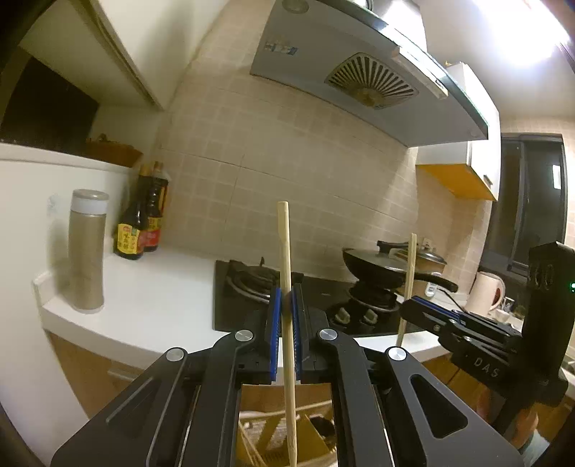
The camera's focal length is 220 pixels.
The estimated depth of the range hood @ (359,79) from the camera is 601 millimetres.
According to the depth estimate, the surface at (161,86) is 508 millimetres from the camera.
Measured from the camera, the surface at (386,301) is 699 millimetres away.
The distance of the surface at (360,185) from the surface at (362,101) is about 385 millimetres.
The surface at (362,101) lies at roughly 718 millimetres from the camera.
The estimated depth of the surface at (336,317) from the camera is 516 millimetres.
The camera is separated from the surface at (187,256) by 708 millimetres.
